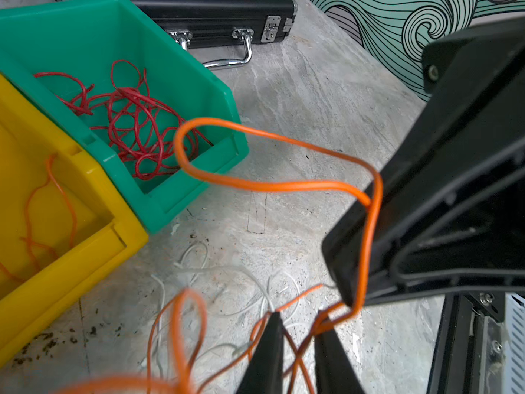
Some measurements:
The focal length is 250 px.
Q1. Should the gripper translate right or left in the image frame to decrease separation from the yellow bin at column 2, row 139?
A1. left

Q2. Relative to the green bin at column 71, row 37, is the gripper positioned on the left or the right in this image?
A2. right

Q3. Moving 30 centimetres along the pointing direction, do the gripper's fingertips overshoot the green bin at column 71, row 37? Reply YES or NO.
A3. YES

Q4. Regarding the picture, is the yellow bin at column 2, row 139 down or up from the green bin at column 71, row 37?
A4. down

